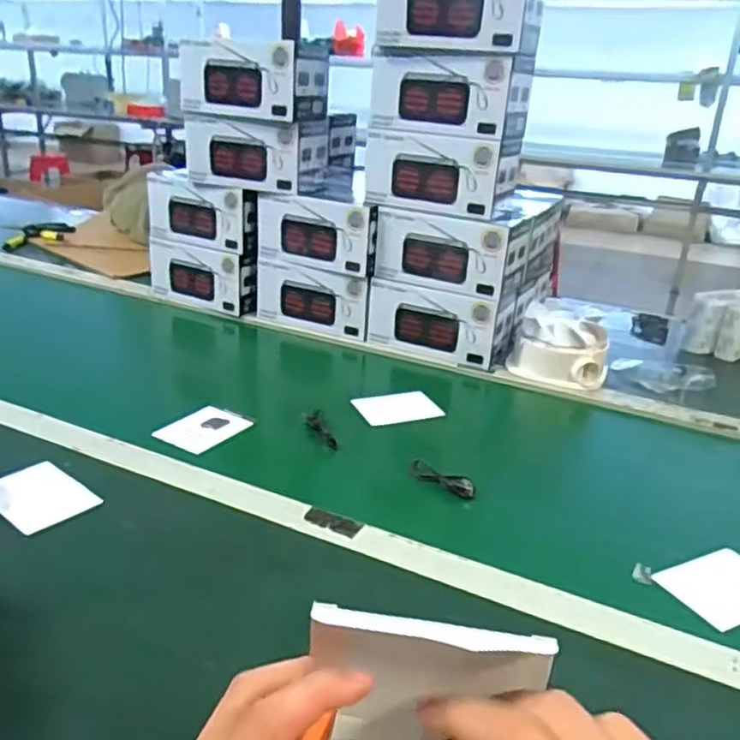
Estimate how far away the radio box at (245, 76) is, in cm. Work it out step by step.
Opposite edges: (179, 80), (329, 80)
Physical size ~ 21.9 cm
Apparent size = 329 - 179 = 150 px
Focal length ~ 680 px
Depth = focal length * physical size / apparent size = 680 * 21.9 / 150 = 99.3 cm
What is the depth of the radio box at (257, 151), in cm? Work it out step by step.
Opposite edges: (185, 152), (328, 157)
Physical size ~ 21.9 cm
Apparent size = sqrt((328 - 185)**2 + (157 - 152)**2) = 143 px
Depth = focal length * physical size / apparent size = 680 * 21.9 / 143 = 104.1 cm
